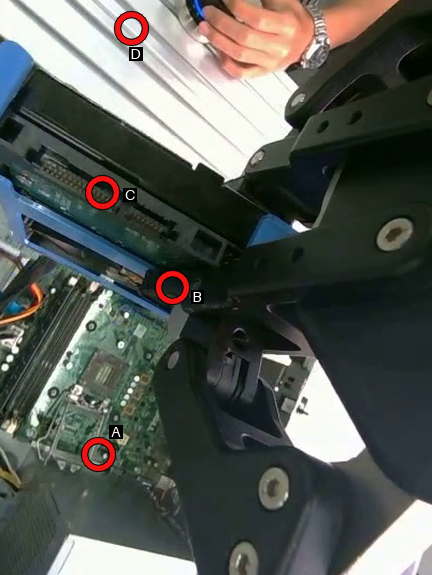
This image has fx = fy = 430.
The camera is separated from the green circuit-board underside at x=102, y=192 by 4.4 inches.
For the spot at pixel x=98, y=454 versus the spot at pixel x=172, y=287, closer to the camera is the spot at pixel x=172, y=287.
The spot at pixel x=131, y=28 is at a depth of 17.6 inches.
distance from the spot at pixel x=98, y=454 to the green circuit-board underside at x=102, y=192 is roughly 16.0 inches
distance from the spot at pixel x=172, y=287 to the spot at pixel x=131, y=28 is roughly 16.7 inches
